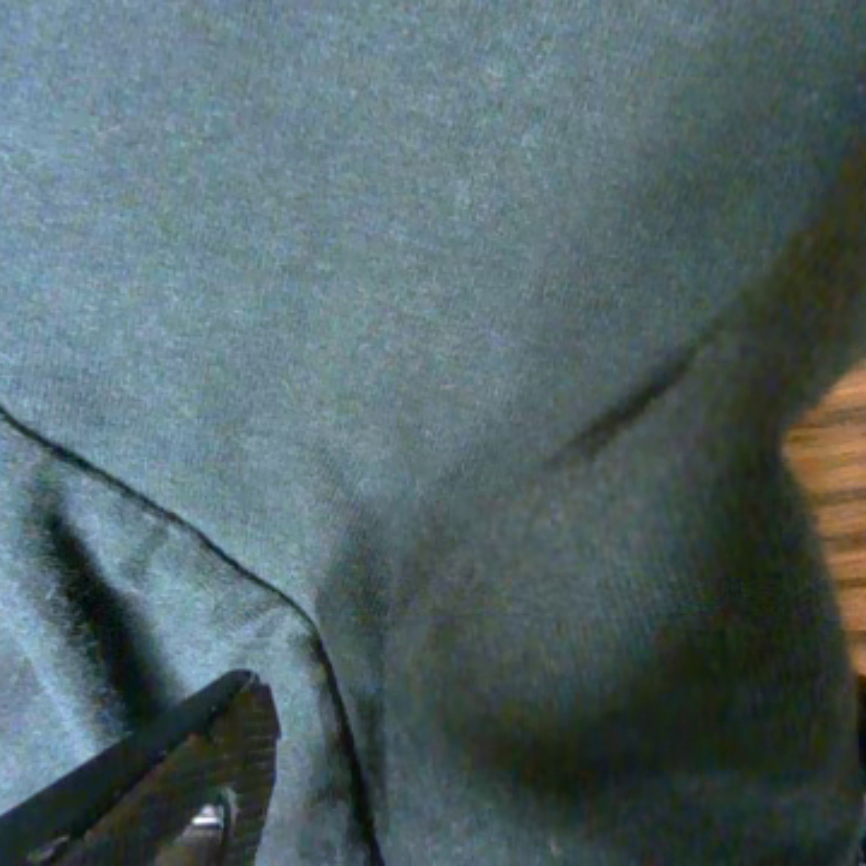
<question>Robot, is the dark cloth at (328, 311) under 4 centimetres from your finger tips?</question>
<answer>no</answer>
